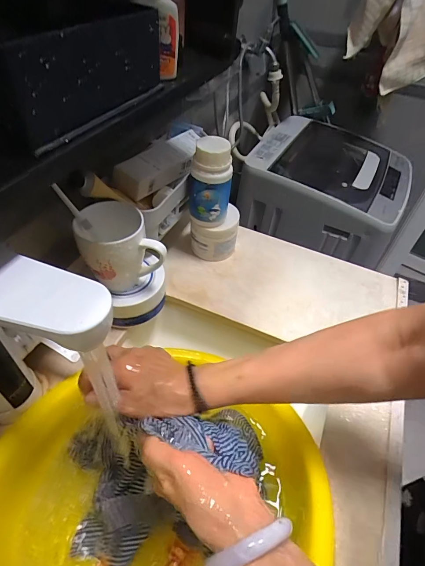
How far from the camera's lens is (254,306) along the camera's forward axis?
543 mm

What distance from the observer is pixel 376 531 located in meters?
0.346

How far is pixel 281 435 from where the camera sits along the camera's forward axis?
17.12 inches

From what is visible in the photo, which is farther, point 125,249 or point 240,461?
point 125,249

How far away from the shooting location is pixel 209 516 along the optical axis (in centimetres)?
24.6

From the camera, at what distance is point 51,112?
0.717 feet

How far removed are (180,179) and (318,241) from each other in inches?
19.53

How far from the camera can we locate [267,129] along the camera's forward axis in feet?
3.727

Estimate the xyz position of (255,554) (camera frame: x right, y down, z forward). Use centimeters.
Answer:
(2.9, 18.4, 22.7)

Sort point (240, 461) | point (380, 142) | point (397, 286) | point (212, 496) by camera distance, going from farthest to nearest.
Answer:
point (380, 142) > point (397, 286) > point (240, 461) > point (212, 496)

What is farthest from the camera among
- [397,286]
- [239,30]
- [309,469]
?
[239,30]

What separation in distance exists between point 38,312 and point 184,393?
161 millimetres

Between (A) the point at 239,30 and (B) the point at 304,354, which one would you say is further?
(A) the point at 239,30

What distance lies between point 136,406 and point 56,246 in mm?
229

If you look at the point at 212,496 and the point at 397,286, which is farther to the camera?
the point at 397,286

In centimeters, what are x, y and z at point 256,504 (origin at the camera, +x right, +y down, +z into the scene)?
(3.4, 17.2, 26.0)

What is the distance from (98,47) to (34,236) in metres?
0.244

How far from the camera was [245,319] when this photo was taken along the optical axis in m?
0.522

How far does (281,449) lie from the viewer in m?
0.428

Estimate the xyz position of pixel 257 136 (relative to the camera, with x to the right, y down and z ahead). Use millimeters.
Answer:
(143, -463, 1062)

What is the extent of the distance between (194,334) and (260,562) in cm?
35.7

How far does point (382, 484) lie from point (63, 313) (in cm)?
39.3

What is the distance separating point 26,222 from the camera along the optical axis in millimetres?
401
